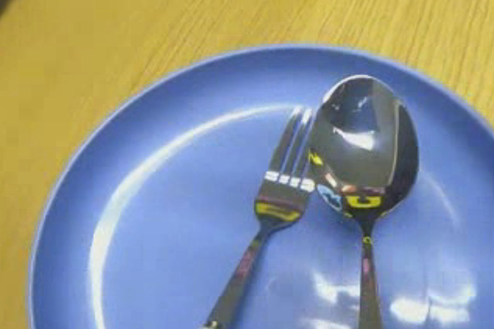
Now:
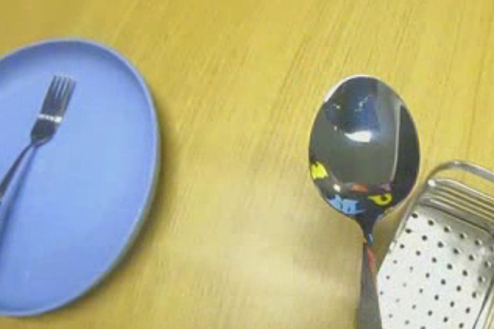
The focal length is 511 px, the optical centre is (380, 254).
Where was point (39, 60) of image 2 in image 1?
[269, 73]
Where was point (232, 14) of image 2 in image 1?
out of view
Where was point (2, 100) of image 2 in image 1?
[191, 135]
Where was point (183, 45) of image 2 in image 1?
out of view
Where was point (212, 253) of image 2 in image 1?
out of view
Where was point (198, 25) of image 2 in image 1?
out of view
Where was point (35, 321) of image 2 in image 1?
out of view
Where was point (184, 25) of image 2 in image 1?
out of view
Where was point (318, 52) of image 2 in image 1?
out of view
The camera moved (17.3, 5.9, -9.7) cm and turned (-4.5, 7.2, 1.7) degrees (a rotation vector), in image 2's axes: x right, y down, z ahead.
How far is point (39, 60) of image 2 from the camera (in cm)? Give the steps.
In image 1: (269, 73)
Lens distortion: too large to triangulate
Depth by eye ≈ 28.6 cm
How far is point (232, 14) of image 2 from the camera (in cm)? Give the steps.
In image 1: out of view, so can't triangulate
Depth by eye ≈ 33.1 cm
